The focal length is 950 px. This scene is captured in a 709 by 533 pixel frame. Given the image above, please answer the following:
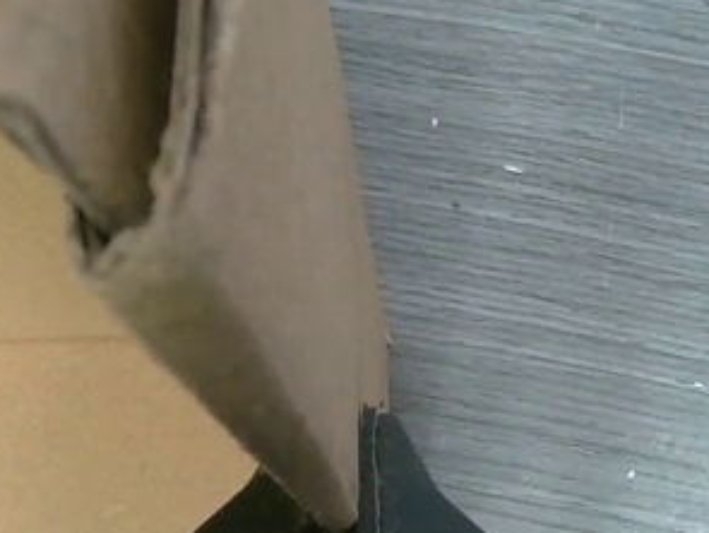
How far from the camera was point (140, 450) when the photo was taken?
21.5 centimetres

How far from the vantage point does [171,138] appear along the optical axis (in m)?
0.063

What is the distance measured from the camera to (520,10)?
8.84 inches

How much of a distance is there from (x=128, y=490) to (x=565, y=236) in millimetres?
116

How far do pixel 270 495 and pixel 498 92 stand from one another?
5.63 inches

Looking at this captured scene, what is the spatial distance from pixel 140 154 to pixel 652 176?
6.94 inches

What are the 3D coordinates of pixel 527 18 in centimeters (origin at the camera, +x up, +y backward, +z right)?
(5.8, -22.4, 4.1)

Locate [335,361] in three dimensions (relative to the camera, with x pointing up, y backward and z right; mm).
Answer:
(-11, -106, -2)

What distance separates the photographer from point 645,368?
0.213m

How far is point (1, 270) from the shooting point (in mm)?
197

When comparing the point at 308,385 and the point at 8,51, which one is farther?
the point at 308,385

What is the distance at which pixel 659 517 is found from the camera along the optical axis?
0.210 meters

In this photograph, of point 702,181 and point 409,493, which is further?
point 702,181

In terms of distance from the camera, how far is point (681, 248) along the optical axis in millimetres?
215

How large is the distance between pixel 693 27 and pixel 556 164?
0.145 ft

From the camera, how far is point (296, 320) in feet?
0.289

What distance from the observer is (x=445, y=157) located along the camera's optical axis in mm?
224

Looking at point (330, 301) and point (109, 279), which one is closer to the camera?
point (109, 279)

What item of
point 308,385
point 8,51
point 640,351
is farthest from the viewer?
point 640,351

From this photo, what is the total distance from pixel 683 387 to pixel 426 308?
0.200 feet

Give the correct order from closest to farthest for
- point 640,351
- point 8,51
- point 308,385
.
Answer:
point 8,51 → point 308,385 → point 640,351

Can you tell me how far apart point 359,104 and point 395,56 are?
1.4 cm

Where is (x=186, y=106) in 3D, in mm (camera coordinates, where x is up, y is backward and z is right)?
(11, -65, -11)
